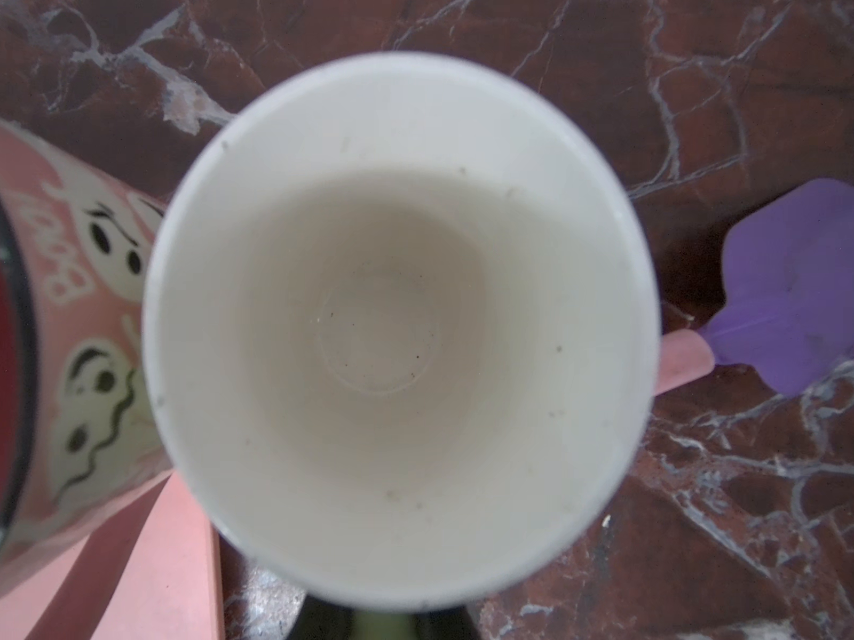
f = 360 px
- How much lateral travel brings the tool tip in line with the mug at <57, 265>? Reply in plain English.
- Roughly 44 mm to the left for the mug at <57, 265>.
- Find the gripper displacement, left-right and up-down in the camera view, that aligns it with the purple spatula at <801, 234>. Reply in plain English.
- I'd say 167 mm to the right and 53 mm up.
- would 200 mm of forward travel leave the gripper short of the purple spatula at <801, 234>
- no
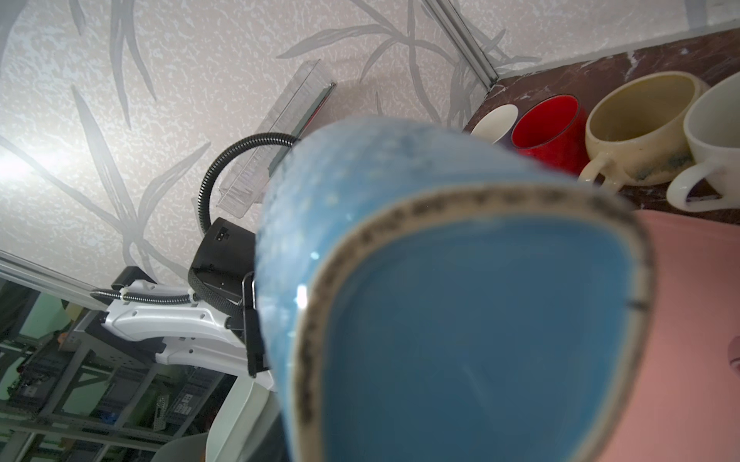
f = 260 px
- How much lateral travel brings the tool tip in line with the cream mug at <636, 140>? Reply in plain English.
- Roughly 279 mm to the right for the cream mug at <636, 140>.
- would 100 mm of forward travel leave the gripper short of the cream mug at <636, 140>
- yes
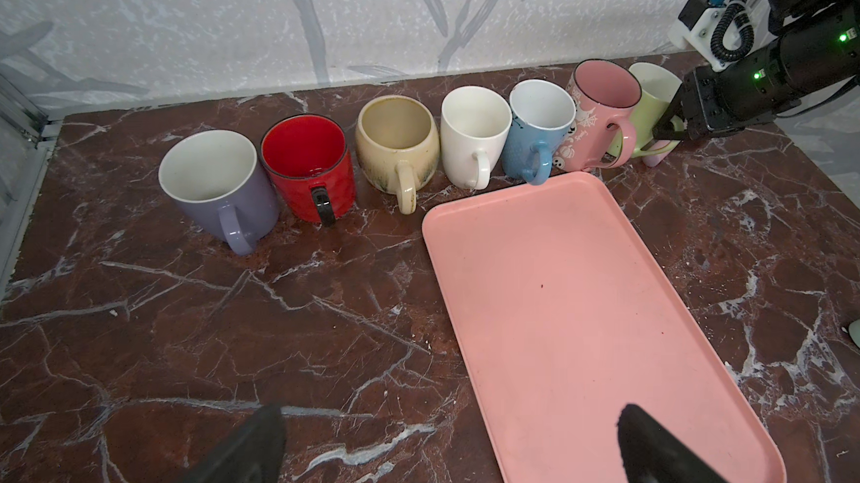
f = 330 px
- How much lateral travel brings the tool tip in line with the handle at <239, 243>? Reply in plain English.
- Roughly 204 mm to the left for the handle at <239, 243>.
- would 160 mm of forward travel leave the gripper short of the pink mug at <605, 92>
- yes
